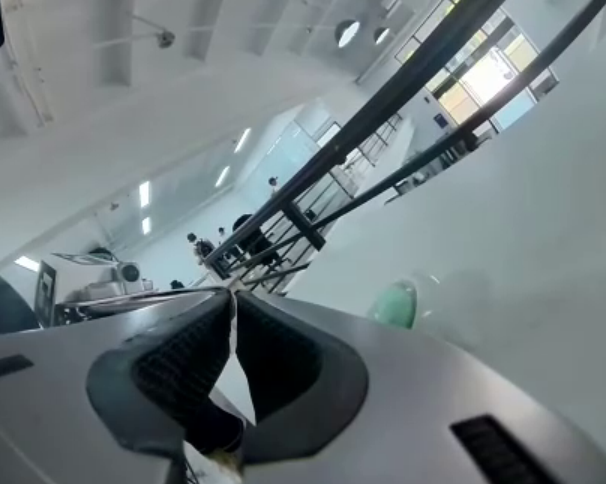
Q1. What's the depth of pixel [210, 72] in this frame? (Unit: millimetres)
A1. Roughly 3341 millimetres from the viewpoint.

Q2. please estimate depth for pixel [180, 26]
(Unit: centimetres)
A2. The depth is 218.6 centimetres.

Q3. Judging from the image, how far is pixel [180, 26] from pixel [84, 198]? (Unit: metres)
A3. About 3.158 metres, straight-line.

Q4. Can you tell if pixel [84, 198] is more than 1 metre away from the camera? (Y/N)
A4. Y.

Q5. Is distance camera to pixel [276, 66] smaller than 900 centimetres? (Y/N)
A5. Y.

